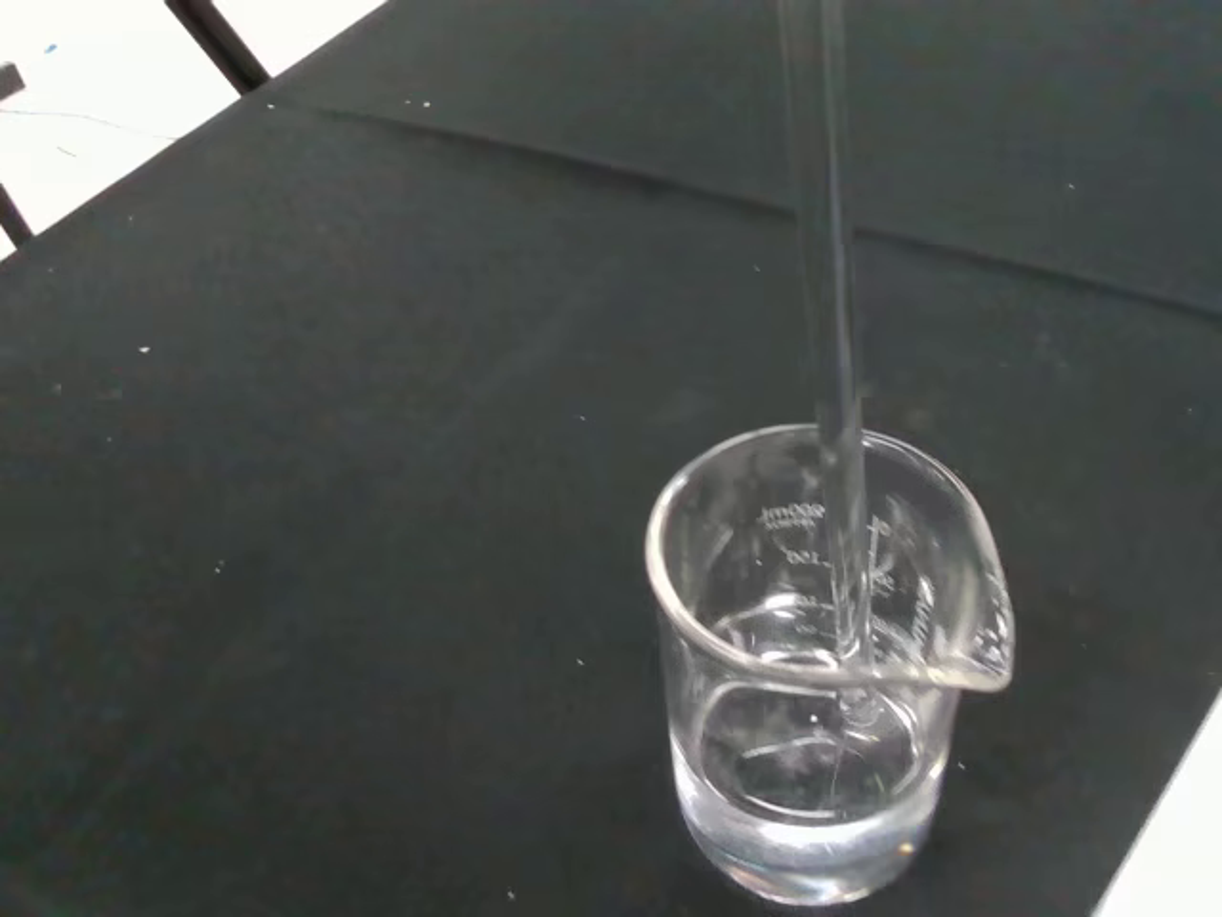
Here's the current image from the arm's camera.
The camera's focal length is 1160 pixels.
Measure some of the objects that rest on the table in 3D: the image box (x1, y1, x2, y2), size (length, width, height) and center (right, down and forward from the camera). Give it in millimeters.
- clear glass beaker: [645, 426, 1014, 904]; [65, 64, 98]; [45, 50, 263] mm

